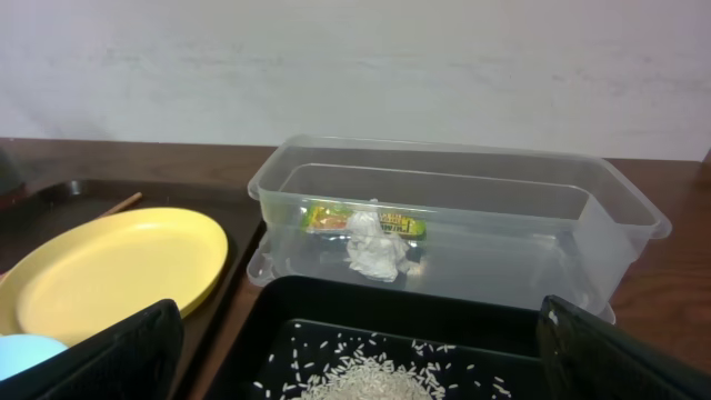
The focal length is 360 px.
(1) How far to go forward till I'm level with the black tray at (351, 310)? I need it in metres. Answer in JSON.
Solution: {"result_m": 0.150}
